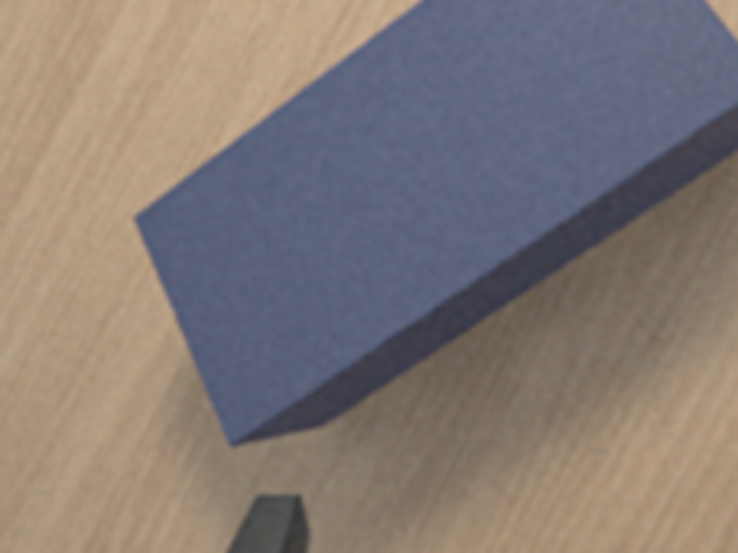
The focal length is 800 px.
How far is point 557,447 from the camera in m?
0.16

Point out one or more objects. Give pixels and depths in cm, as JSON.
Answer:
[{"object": "block", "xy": [450, 164], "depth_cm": 14.2}]

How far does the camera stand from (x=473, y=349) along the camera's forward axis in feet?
0.57

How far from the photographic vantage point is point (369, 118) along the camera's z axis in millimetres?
150

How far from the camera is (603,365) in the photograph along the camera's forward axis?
0.16 meters
